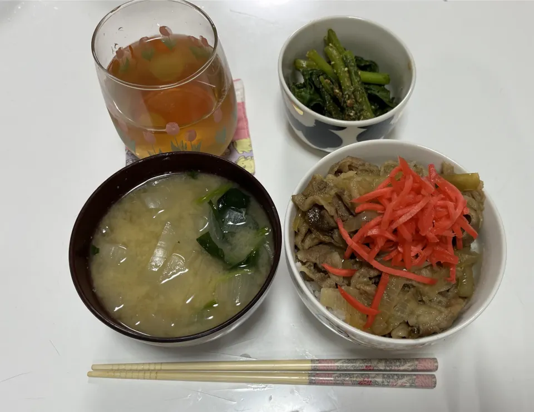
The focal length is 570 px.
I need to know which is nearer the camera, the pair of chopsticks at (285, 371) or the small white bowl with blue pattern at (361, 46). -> The pair of chopsticks.
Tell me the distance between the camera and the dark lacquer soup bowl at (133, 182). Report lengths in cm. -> ~34.8 cm.
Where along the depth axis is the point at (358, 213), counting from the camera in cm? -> ~31.1 cm.
